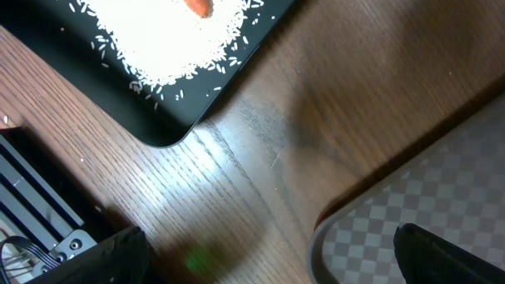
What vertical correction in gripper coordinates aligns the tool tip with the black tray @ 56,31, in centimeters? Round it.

Up 6 centimeters.

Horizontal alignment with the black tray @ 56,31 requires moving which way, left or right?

Left.

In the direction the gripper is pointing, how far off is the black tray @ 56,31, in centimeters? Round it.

16 centimeters.

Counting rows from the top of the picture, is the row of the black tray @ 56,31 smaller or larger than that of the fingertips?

Smaller.

